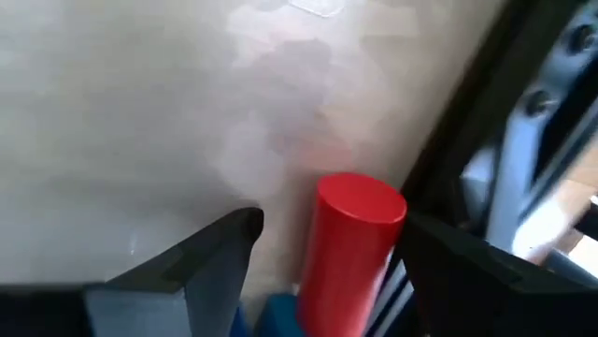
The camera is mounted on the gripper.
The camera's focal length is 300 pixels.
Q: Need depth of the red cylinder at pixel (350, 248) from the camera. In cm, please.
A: 9.2 cm
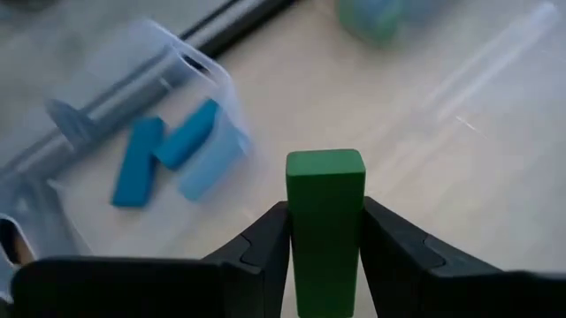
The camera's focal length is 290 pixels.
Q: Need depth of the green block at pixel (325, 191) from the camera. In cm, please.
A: 8.8 cm
